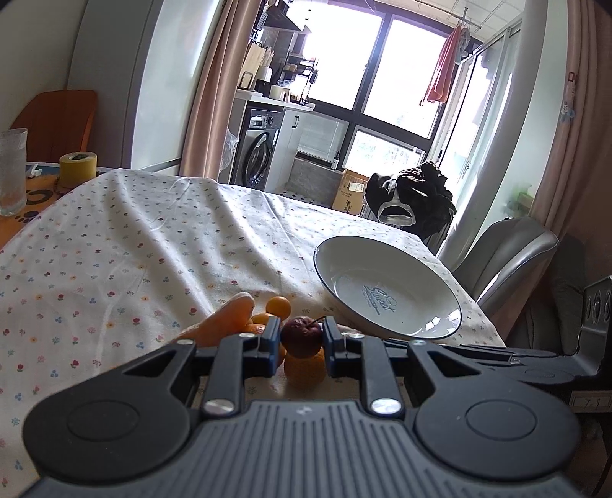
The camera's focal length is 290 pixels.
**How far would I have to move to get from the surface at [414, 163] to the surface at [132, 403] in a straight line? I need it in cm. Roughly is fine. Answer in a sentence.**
The estimated distance from the surface at [132, 403] to the surface at [414, 163] is 298 cm.

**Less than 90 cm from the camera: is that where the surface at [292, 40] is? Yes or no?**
No.

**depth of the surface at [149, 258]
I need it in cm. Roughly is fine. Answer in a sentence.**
From the viewpoint of this photo, the surface at [149, 258] is 29 cm away.

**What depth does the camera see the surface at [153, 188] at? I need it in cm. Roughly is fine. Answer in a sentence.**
The distance between the lens and the surface at [153, 188] is 46 cm.

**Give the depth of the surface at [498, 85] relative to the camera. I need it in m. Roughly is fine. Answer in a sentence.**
The camera sees the surface at [498, 85] at a depth of 1.12 m.

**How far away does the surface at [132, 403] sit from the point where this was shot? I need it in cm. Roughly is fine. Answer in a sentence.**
The distance between the lens and the surface at [132, 403] is 5 cm.

